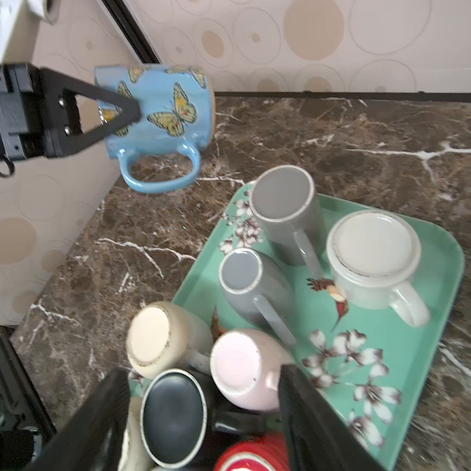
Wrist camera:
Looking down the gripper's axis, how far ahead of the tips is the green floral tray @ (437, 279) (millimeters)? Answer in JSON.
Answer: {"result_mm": 187}
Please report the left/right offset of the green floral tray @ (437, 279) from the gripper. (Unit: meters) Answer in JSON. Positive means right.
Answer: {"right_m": 0.26}
